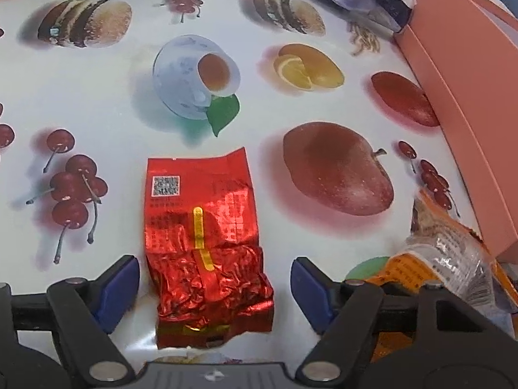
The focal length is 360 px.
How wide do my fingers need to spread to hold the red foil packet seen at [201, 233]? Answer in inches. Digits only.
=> 1.9
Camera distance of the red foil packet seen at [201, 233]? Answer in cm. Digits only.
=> 15.6
